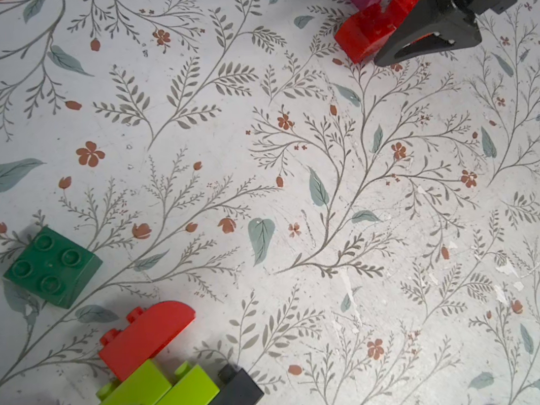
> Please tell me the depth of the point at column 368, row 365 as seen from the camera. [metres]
0.231 m
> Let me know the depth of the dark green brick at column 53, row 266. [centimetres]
20.2 cm
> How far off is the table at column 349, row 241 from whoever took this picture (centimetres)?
26.1 cm
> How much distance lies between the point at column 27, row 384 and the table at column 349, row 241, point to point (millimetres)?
216 mm
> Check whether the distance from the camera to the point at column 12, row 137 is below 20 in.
yes
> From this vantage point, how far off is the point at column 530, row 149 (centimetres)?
33.6 cm
